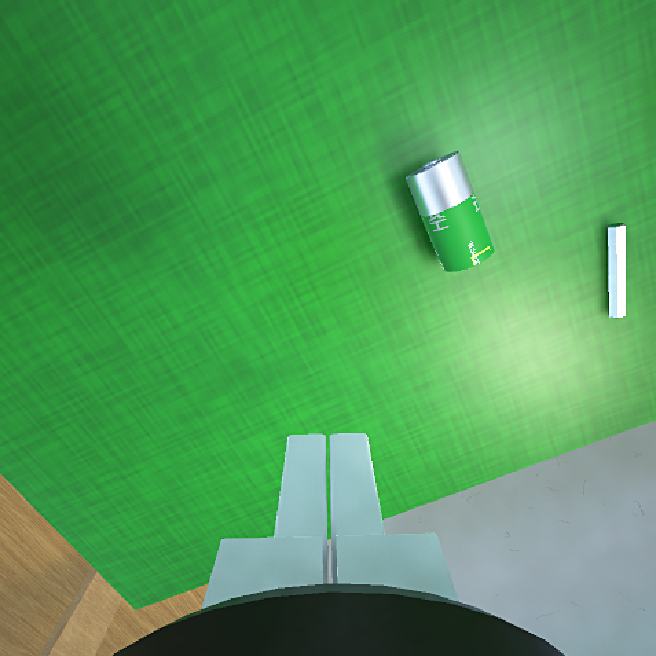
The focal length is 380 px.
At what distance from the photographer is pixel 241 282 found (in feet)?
0.677

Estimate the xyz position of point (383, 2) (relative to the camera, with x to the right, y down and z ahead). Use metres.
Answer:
(0.024, -0.142, 0.163)

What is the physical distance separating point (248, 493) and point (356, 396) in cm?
10.4

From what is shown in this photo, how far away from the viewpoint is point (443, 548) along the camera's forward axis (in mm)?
376

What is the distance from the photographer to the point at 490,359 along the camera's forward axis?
0.225 metres

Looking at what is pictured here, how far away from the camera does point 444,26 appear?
0.545 feet

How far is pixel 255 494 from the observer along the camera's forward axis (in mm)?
259

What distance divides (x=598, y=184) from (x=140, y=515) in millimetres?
344

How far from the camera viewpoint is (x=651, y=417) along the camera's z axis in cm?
24.1

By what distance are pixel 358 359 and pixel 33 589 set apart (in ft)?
6.800

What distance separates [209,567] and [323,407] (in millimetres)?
162

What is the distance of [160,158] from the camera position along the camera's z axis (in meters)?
0.184

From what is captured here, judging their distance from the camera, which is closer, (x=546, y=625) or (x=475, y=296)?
(x=475, y=296)

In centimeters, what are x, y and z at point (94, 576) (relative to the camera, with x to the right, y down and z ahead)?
(-79.0, 84.2, 128.8)

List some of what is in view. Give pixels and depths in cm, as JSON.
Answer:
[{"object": "battery", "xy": [451, 212], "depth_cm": 17.0}]

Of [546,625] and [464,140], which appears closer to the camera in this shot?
[464,140]

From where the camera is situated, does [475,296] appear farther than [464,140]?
Yes

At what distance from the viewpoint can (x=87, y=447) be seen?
244 mm
